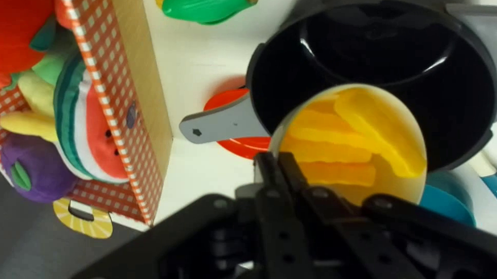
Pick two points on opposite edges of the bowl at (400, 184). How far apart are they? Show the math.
Actual size ≈ 6.9 cm
Opposite edges: (290, 113), (426, 172)
Size in the image = √((426 - 290)² + (172 - 113)²) = 148 px
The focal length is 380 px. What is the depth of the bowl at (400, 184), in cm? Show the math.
Depth = focal length × actual size / size in the image = 380 × 6.9 / 148 = 17.7 cm
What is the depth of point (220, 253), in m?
0.123
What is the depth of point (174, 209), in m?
0.550
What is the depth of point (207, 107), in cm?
36.3
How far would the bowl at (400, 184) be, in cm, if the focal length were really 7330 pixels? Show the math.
Depth = focal length × actual size / size in the image = 7330 × 6.9 / 148 = 341.7 cm
